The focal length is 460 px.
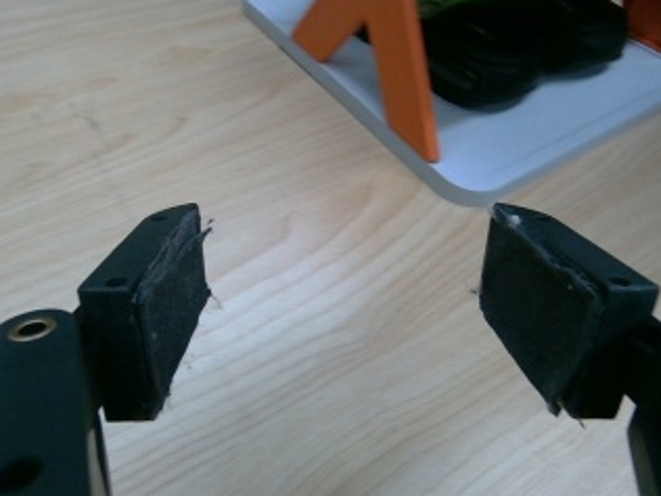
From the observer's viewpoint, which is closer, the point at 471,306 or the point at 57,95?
the point at 471,306

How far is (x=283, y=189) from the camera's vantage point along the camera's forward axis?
24.1cm

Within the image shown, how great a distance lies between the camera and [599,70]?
1.067 ft

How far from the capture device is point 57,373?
60 mm

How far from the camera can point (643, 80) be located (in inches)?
12.66

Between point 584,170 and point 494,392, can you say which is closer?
point 494,392

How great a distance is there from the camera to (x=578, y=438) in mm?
178

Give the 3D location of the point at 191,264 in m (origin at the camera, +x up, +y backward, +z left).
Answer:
(-0.004, -0.098, 0.030)

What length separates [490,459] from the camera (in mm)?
169

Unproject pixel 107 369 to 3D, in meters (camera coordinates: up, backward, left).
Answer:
(-0.020, -0.075, 0.038)

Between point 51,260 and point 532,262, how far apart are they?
19.8 centimetres

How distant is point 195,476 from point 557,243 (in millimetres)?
137

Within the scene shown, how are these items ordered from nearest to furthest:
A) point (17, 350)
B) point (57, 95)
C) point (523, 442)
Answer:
point (17, 350)
point (523, 442)
point (57, 95)

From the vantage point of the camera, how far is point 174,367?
8.7 cm

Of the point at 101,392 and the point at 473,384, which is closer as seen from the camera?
the point at 101,392

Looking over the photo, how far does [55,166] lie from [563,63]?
319mm

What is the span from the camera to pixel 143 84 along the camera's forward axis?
0.930ft

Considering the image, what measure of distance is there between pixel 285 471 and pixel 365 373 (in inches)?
1.89

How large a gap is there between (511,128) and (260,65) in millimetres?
169

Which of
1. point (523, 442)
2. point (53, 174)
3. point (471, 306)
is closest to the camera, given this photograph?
point (523, 442)

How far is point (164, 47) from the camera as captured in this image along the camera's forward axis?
311 mm

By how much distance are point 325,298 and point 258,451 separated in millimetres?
69

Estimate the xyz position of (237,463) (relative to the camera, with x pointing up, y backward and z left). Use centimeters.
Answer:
(-7.6, -15.8, 3.3)
